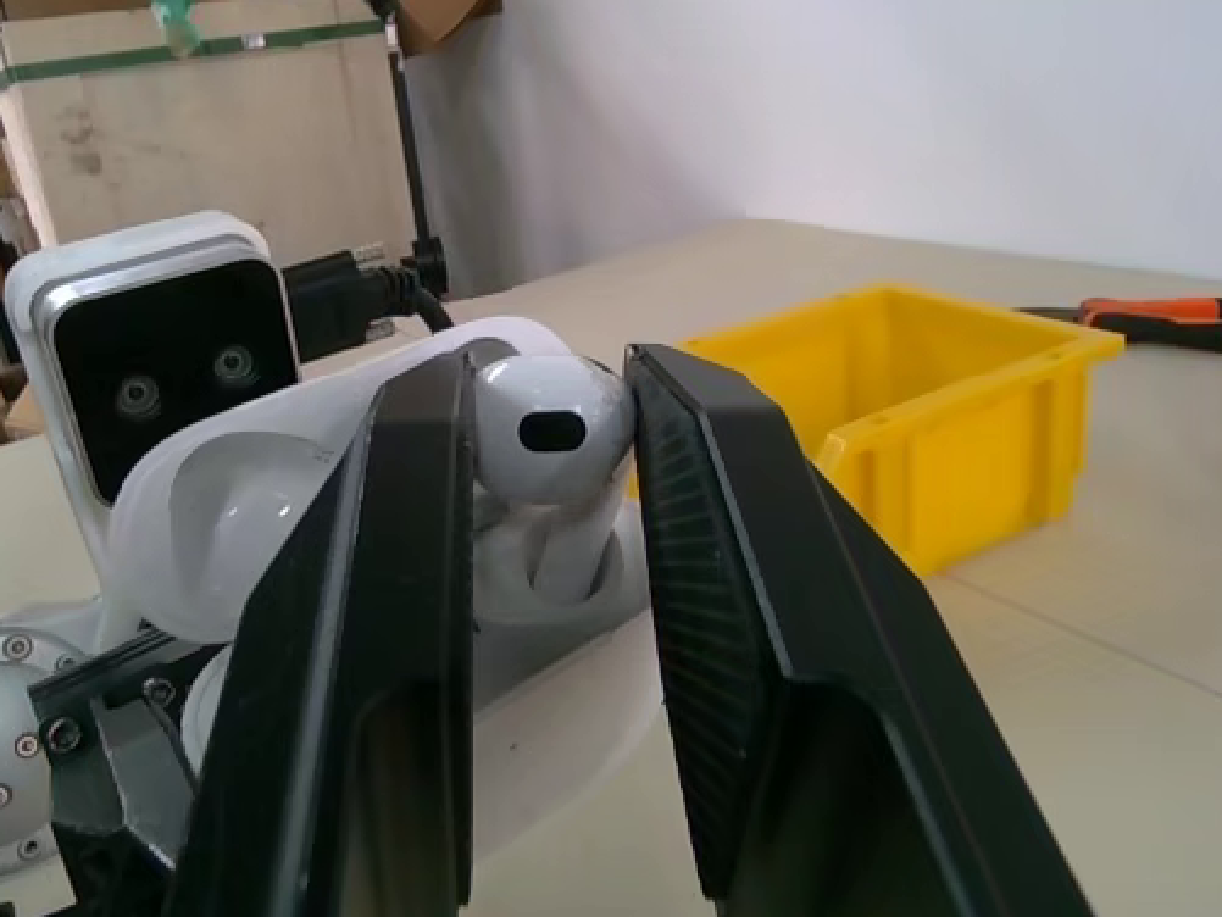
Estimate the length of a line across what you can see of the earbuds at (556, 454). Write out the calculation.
Real size ≈ 2.6 cm
Opposite edges: (556, 354), (556, 601)
Apparent size = 601 − 354 = 247 px
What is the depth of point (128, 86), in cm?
91.9
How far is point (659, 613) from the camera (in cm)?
8.0
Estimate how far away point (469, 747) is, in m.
0.061
